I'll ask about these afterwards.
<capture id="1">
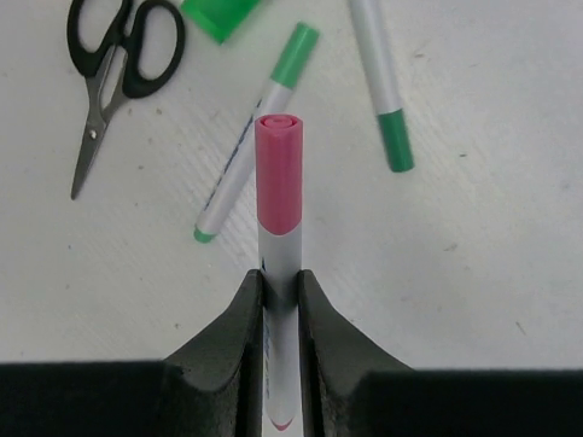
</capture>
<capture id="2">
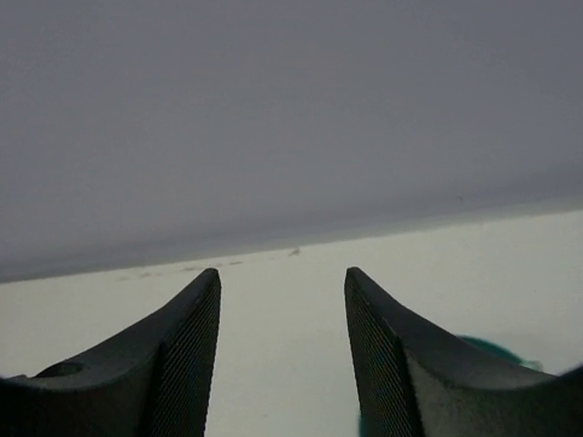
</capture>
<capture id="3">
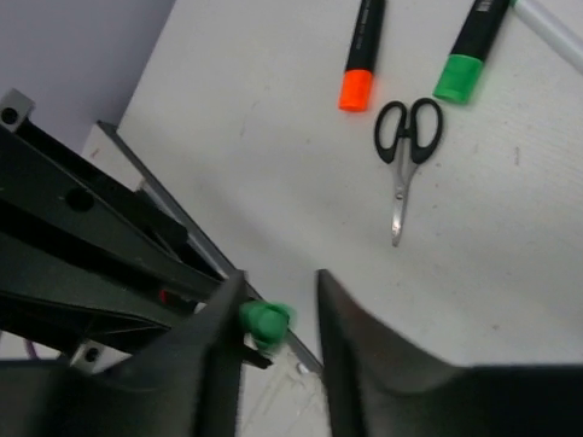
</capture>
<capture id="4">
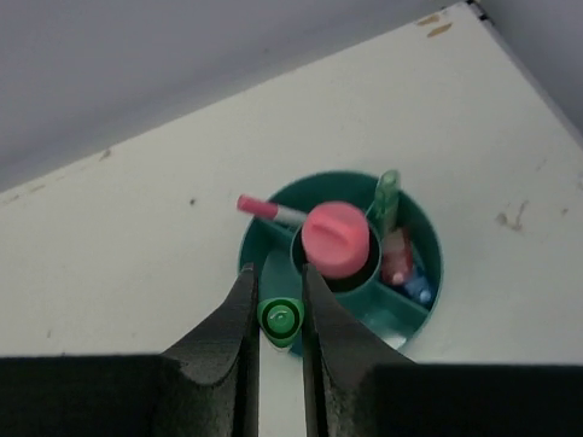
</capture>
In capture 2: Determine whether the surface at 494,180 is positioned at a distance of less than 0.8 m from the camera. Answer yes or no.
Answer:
Yes
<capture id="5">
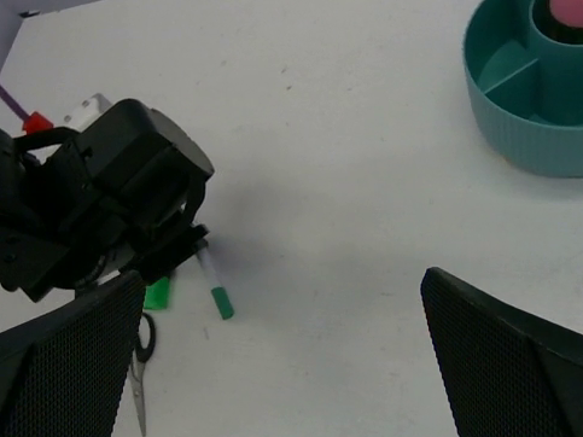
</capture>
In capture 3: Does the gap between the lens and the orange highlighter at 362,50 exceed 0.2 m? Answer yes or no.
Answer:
Yes
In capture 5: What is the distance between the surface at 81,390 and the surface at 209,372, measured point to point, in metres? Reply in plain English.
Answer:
Best guess: 0.349 m.
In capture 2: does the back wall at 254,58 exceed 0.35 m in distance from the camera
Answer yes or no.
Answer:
Yes
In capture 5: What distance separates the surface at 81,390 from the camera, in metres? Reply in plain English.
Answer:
0.103 m, roughly.
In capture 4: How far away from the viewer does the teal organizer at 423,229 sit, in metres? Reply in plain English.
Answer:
Depth: 0.358 m.
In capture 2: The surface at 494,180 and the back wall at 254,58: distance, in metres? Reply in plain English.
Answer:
I'd say 0.313 m.
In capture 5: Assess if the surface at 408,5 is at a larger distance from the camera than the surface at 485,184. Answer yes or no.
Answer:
Yes
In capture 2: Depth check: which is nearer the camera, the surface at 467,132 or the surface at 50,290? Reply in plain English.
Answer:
Should be the surface at 467,132.
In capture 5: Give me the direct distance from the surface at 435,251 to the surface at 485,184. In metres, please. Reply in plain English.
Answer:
Straight line: 0.071 m.
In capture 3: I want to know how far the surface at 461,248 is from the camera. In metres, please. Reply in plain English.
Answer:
About 0.334 m from the camera.
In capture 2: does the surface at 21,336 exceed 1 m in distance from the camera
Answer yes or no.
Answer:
No
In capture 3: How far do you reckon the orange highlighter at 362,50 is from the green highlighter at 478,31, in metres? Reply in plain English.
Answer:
It comes to 0.100 m.
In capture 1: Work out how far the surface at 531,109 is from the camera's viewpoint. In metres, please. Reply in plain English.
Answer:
About 0.233 m.
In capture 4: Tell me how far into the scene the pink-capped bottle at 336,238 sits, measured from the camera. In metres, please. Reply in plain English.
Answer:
Approximately 0.288 m.
